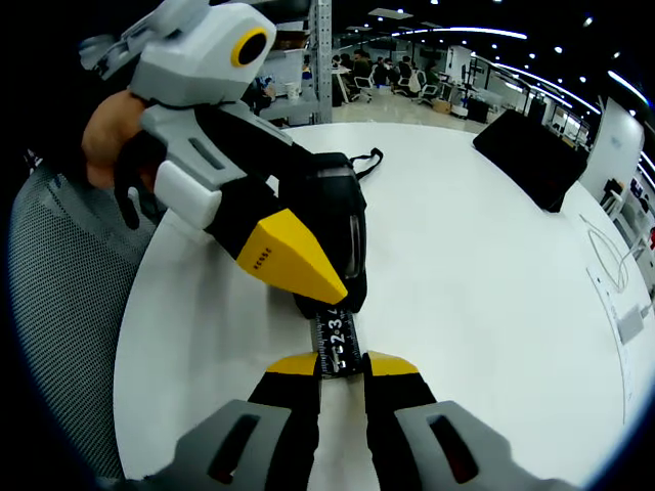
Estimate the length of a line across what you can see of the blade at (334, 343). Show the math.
Actual span ≈ 2.3 cm
Edges: (317, 346), (357, 340)
Apparent span = √((357 − 317)² + (346 − 340)²) = 40 px
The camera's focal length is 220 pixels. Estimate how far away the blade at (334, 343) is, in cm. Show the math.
Depth = focal length × actual span ÷ apparent span = 220 × 2.3 ÷ 40 = 12.6 cm
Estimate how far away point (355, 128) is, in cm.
37.8
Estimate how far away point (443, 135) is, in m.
0.38
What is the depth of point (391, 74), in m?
3.57
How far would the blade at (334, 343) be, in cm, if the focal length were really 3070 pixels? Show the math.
Depth = focal length × actual span ÷ apparent span = 3070 × 2.3 ÷ 40 = 176.5 cm
